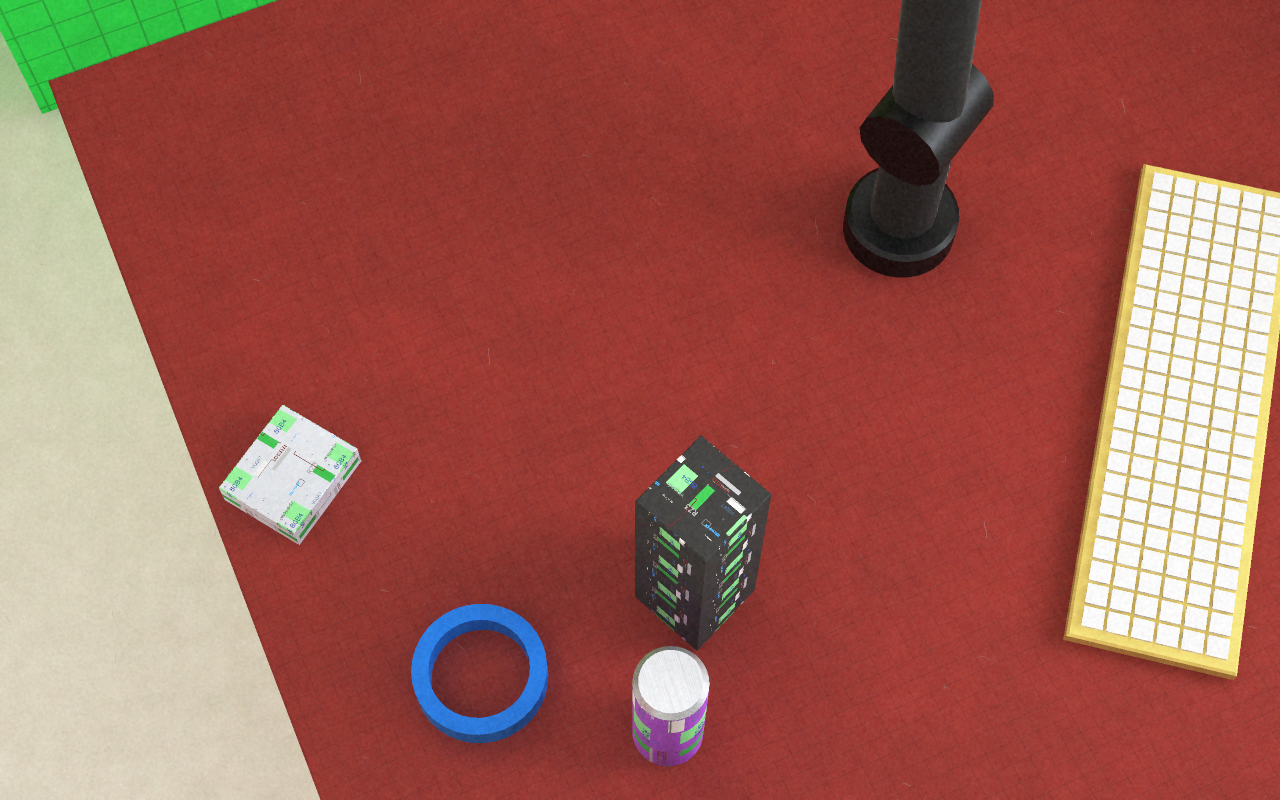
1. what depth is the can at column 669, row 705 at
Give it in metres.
around 1.30 metres
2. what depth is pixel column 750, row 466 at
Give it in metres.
around 1.52 metres
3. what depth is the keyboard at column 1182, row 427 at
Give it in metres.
around 1.52 metres
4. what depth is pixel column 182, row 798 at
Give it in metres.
around 2.20 metres
